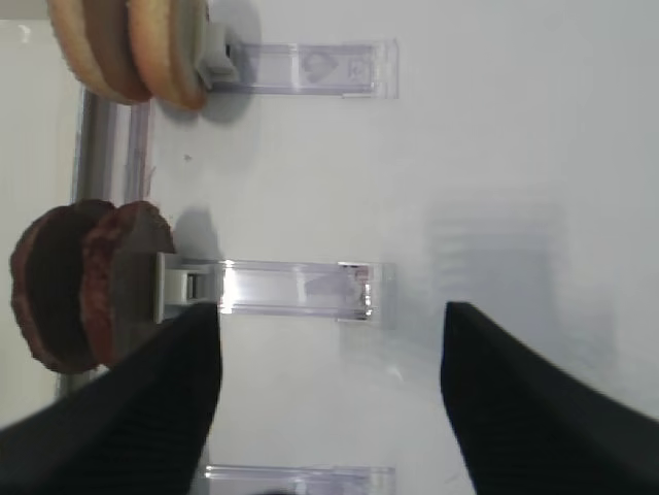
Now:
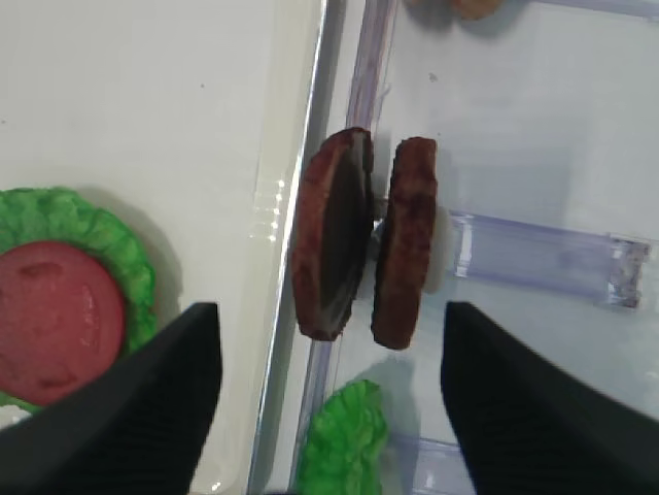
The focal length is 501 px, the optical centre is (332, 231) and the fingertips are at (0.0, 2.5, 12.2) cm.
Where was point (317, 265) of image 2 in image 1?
[26, 304]
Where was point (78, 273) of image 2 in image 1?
out of view
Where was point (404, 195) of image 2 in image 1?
[89, 241]
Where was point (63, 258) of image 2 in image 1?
out of view
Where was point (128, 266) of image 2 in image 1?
out of view
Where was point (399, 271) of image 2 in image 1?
[87, 299]
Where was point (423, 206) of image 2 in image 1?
[98, 247]
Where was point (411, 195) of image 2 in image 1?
[92, 240]
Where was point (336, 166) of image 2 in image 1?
[40, 227]
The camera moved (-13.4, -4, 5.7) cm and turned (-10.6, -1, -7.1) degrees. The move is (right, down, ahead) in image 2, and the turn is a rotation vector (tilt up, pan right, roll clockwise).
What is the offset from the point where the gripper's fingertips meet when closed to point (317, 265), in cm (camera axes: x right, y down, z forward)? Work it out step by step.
Match in image 1: (26, 304)
Lens distortion: small
Corrected for the turn = (26, 304) rotated by (10.6, 1, 7.1) degrees = (38, 173)
Shift in x = 38 - 317 = -279 px
Pixels from centre = 38 - 332 = -294 px
Depth = (focal length * move right - pixels from centre * move ahead) / shift = (501 * (-13.4) - (-294) * 5.7) / (-279) = (-6713.4 - (-1675.8)) / (-279) = -5037.6 / (-279) = 18.1 cm
Right of the camera = (x - centre x) * depth / focal length = (317 - 332) * 18.1 / 501 = -0.5 cm
Down from the camera = (y - centre y) * depth / focal length = (265 - 231) * 18.1 / 501 = 1.2 cm
From the fingertips = (right, down, depth) - fingertips = (-0.5, 1.2, 18.1) - (0.0, 2.5, 12.2) = (-0.5, -1.3, 5.9) cm
Would closing now pinch that exact spot? no
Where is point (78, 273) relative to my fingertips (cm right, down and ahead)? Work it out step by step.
Match in image 1: out of view, so can't triangulate
Depth ~ 25.1 cm
Right of the camera = (x - centre x) * depth / focal length = (78 - 332) * 25.1 / 501 = -12.7 cm
Down from the camera = (y - centre y) * depth / focal length = (273 - 231) * 25.1 / 501 = 2.1 cm
From the fingertips = (right, down, depth) - fingertips = (-12.7, 2.1, 25.1) - (0.0, 2.5, 12.2) = (-12.7, -0.4, 12.9) cm
Would closing now pinch that exact spot? no
